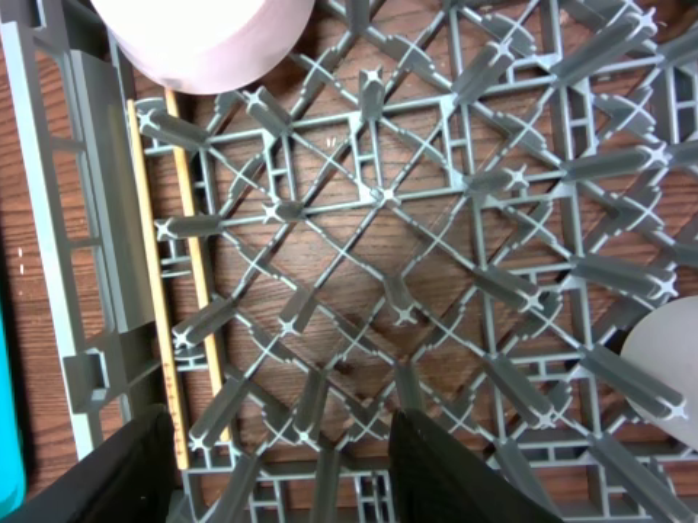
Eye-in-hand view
**If the dish rack located at [626, 124] were shoved to the right across the picture, would it head toward the edge or the middle?**
the edge

**Would the test x < width / 2 evaluate to true for the dish rack located at [626, 124]?**
no

